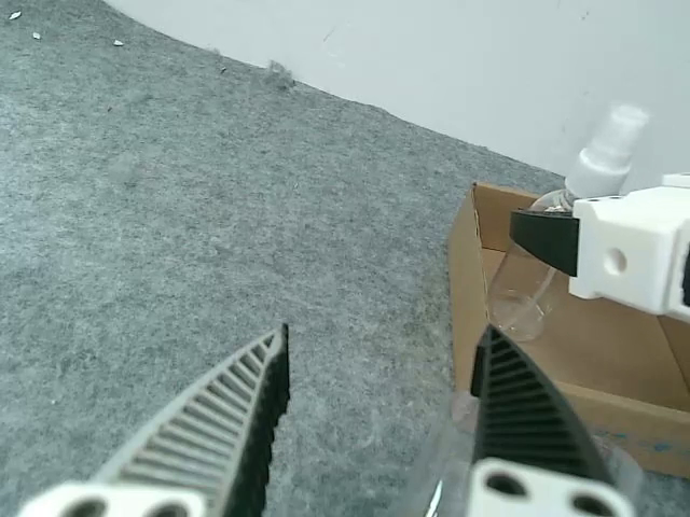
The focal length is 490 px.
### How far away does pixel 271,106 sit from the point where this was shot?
about 40 cm

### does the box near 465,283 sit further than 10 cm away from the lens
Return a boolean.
true

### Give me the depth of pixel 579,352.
about 30 cm

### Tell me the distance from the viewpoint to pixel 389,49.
about 45 cm

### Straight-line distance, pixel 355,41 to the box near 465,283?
about 28 cm

